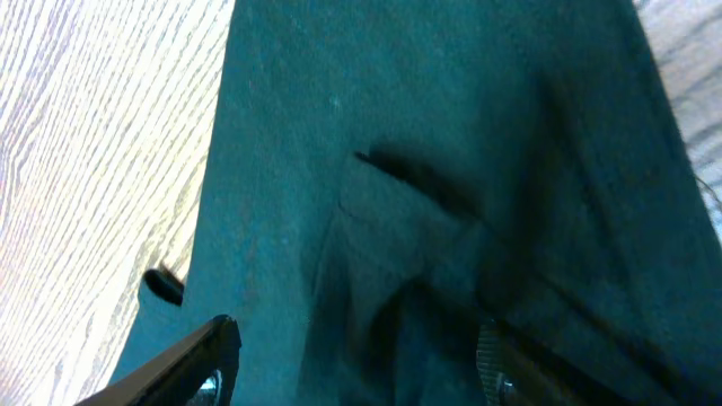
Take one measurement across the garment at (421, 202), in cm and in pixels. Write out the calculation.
Physical size ≈ 15.6 cm
Opposite edges: (201, 202), (702, 202)
Apparent size = 702 − 201 = 501 px
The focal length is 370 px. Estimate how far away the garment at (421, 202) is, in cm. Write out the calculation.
Depth = focal length × physical size / apparent size = 370 × 15.6 / 501 = 11.5 cm
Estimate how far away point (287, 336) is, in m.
0.15
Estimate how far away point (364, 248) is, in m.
0.12
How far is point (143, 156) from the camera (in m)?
0.16
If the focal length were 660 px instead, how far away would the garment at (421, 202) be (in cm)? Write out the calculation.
Depth = focal length × physical size / apparent size = 660 × 15.6 / 501 = 20.6 cm
